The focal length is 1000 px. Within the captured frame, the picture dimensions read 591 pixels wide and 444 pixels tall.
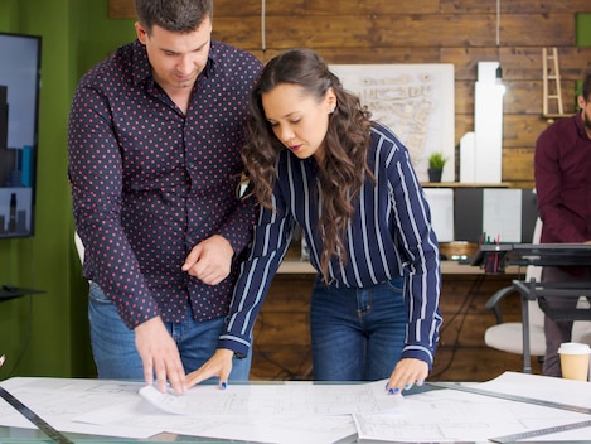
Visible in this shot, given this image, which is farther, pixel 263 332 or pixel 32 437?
pixel 263 332

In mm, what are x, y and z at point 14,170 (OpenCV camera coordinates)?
(-1358, -247, 4844)

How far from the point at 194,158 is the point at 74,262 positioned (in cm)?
358

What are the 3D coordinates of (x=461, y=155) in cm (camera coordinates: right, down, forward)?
(94, -37, 562)

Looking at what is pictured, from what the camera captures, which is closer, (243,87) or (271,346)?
(243,87)

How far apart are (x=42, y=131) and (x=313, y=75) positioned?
369 cm

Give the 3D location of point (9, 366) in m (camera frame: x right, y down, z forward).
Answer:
(-1.55, 0.78, 5.42)

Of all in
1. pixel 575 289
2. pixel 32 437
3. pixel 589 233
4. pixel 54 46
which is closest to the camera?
pixel 32 437

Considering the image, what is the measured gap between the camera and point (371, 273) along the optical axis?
218 centimetres

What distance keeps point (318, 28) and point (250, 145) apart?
150 inches

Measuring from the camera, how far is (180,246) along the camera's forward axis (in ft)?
6.88

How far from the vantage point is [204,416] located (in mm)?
1692

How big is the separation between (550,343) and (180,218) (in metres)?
2.41

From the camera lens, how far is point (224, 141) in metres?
2.10

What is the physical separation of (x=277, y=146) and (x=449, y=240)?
143 inches

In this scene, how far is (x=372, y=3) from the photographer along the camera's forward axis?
5.67 m

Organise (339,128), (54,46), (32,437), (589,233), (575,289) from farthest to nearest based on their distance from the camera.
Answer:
(54,46) > (589,233) > (575,289) > (339,128) > (32,437)

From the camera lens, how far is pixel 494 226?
18.2ft

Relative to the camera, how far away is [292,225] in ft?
7.26

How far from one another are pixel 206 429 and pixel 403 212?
0.66 meters

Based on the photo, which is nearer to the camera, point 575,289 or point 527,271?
point 575,289

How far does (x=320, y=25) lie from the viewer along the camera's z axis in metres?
5.70

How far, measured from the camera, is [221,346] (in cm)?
203
